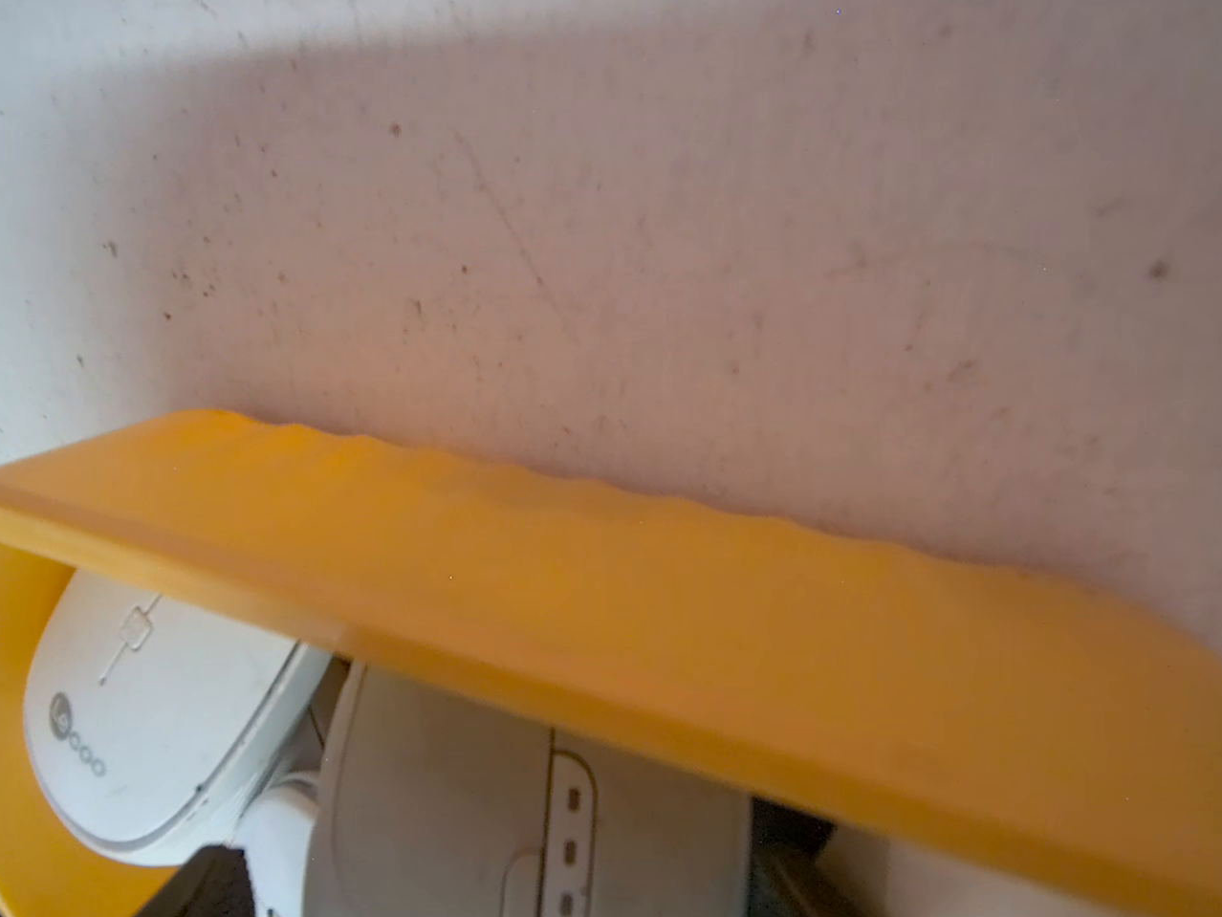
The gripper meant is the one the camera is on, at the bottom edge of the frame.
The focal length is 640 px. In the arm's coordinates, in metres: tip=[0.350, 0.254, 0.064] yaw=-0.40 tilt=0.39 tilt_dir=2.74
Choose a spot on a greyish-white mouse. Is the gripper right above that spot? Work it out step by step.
Greyish-white mouse: at (516, 902)
Where the gripper would land: (525, 887)
Gap right in the picture ~ 0.002 m
Gap up in the picture ~ 0.008 m (as if seen from straight overhead; perspective puts the point's pixel below the landing spot)
Picture right, in the arm's axes = (cos(yaw), sin(yaw)) = (cos(-0.40), sin(-0.40)) = (0.921, -0.389)
Picture up, in the arm's axes = (-sin(yaw), cos(yaw)) = (0.389, 0.921)
Move = gap right * picture right + gap up * picture up = 0.002 * (0.921, -0.389) + 0.008 * (0.389, 0.921) = (0.005, 0.007) m
New position = tip + move = (0.350, 0.254) + (0.005, 0.007) = (0.355, 0.261) m
Length of the move = sqrt(0.005**2 + 0.007**2) = 0.009 m
Lined up (within 0.02 m)? 0.009 < 0.02, so yes
